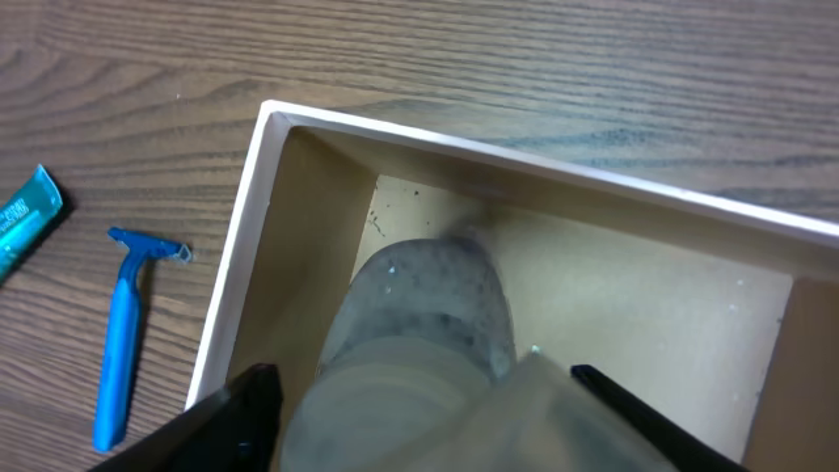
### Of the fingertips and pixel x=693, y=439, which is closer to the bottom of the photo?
pixel x=693, y=439

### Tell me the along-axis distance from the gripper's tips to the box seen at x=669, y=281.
0.085 m

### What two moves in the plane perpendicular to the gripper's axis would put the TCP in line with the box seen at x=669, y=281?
0.108 m right; 0.022 m down

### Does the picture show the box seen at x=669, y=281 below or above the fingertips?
above

